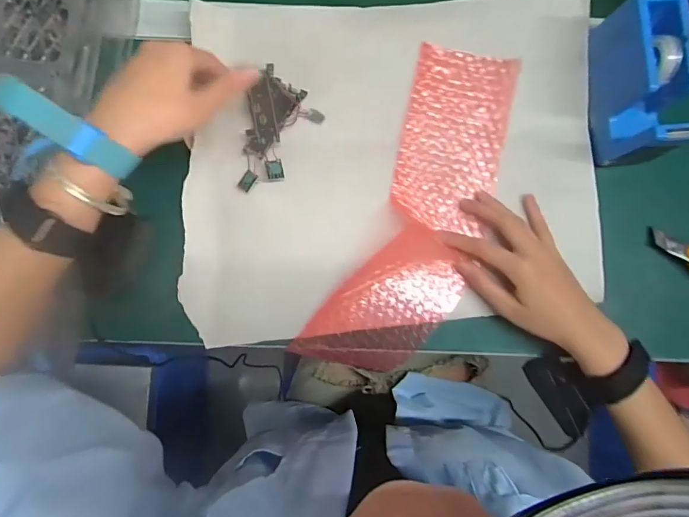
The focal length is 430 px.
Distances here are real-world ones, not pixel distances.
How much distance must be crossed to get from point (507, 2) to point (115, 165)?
16.38 inches

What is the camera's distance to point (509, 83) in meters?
0.41

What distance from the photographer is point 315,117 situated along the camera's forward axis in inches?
16.27

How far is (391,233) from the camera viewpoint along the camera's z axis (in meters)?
0.40

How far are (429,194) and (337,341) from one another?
168 mm

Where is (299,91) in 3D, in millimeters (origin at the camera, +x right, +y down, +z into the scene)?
(-45, -163, 415)

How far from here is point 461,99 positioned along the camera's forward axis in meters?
0.42

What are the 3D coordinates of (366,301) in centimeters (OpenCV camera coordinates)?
(2.0, 4.0, 39.8)

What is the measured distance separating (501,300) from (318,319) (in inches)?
6.63

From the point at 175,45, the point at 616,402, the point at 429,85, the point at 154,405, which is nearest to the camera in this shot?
the point at 175,45

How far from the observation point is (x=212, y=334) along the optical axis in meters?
0.40

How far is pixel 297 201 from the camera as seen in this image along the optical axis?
0.41m

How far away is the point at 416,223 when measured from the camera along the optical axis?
40.0 cm

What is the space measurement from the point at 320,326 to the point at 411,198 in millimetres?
151

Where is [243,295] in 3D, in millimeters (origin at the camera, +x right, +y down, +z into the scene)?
(-96, 35, 402)

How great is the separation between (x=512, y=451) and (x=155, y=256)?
0.36 metres

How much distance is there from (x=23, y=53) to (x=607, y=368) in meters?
0.58

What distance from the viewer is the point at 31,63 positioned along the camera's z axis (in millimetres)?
381

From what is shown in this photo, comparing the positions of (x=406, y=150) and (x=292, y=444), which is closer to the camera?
(x=292, y=444)

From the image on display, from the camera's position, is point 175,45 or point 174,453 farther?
point 174,453

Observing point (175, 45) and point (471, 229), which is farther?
point (471, 229)

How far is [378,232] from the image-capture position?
1.317 feet

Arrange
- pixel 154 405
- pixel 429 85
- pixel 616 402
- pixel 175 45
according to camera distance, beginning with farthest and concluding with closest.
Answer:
pixel 154 405
pixel 429 85
pixel 616 402
pixel 175 45
